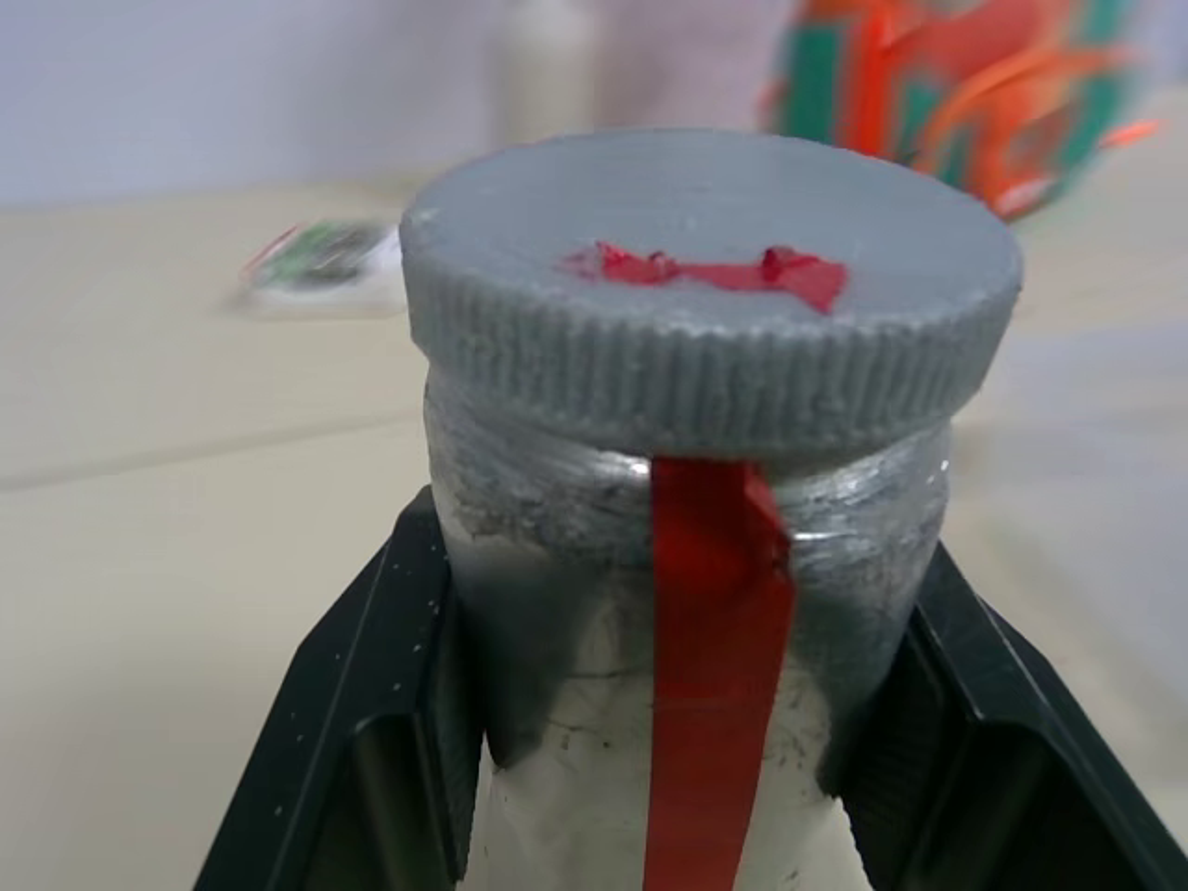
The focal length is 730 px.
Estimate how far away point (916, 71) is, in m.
0.35
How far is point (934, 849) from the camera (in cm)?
6.1
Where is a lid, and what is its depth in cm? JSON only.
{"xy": [711, 281], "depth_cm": 5.4}
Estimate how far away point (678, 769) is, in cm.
6.2
